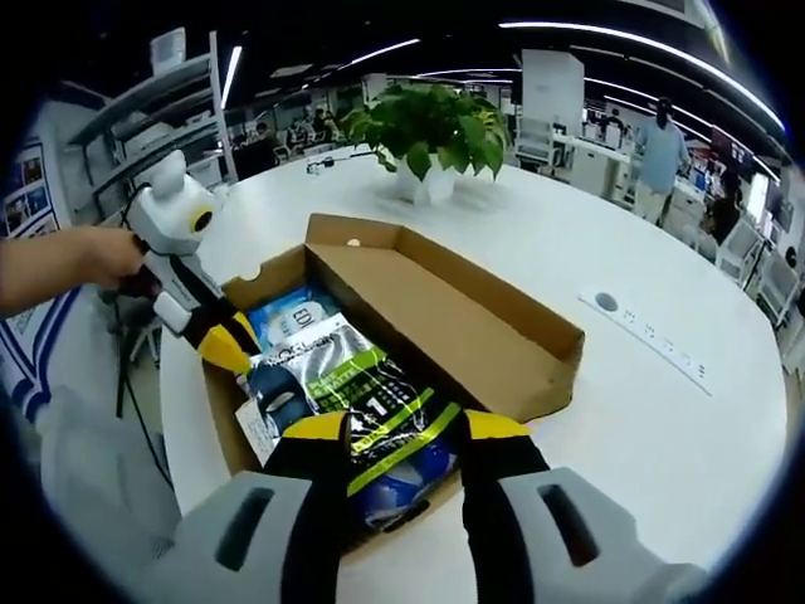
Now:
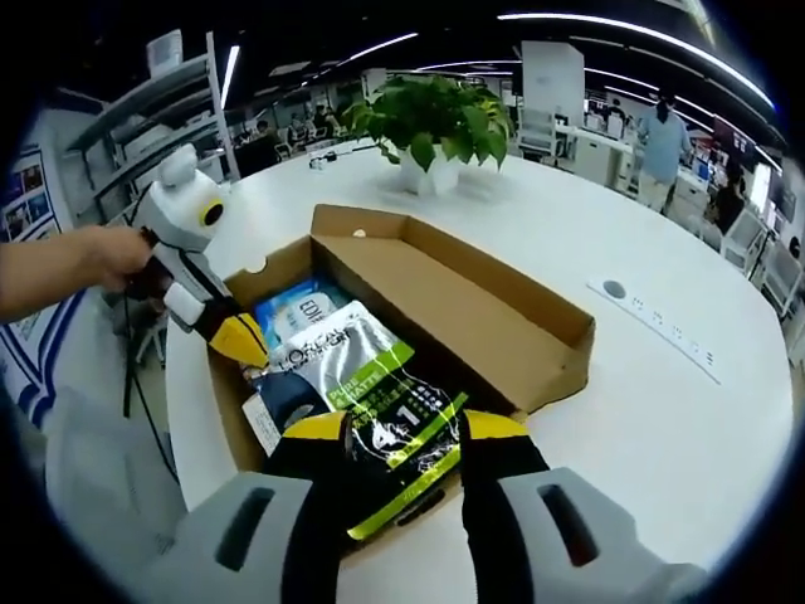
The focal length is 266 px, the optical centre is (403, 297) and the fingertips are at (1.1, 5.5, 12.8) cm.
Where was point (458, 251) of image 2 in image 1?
[450, 262]
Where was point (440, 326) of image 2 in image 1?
[430, 339]
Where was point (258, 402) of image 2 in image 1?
[252, 408]
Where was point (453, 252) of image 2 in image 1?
[445, 263]
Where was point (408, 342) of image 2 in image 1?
[395, 356]
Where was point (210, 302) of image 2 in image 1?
[197, 310]
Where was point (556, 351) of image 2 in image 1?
[545, 364]
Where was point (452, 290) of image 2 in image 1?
[442, 301]
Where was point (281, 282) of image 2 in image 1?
[275, 289]
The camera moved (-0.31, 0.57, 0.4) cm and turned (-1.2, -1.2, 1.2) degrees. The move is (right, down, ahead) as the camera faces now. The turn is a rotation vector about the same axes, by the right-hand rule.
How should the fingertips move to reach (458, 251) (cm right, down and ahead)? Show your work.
Match in image 1: (450, 262)
Lens distortion: small
With the camera's turn undone = (450, 262) rotated by (1.2, 1.2, -1.2) degrees = (455, 255)
Disparity in y = 255 - 251 = 4 px, too small to triangulate
Estimated depth ~ 33.0 cm
Right of the camera ~ 7.0 cm
Down from the camera ~ -5.9 cm
From the fingertips = (right, down, depth) - fingertips = (7.0, -5.9, 33.0) - (1.1, 5.5, 12.8) = (5.9, -11.4, 20.2) cm
Would closing now pinch that exact spot? no
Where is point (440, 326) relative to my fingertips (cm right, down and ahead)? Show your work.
Match in image 1: (430, 339)
Lens distortion: small
With the camera's turn undone = (430, 339) rotated by (1.2, 1.2, -1.2) degrees = (436, 333)
Disparity in y = 333 - 326 = 7 px, too small to triangulate
Estimated depth ~ 19.1 cm
Right of the camera = (x - centre x) * depth / focal length = (440 - 403) * 19.1 / 266 = 2.7 cm
Down from the camera = (y - centre y) * depth / focal length = (326 - 297) * 19.1 / 266 = 2.1 cm
From the fingertips = (right, down, depth) - fingertips = (2.7, 2.1, 19.1) - (1.1, 5.5, 12.8) = (1.6, -3.4, 6.3) cm
Would closing now pinch that exact spot? no
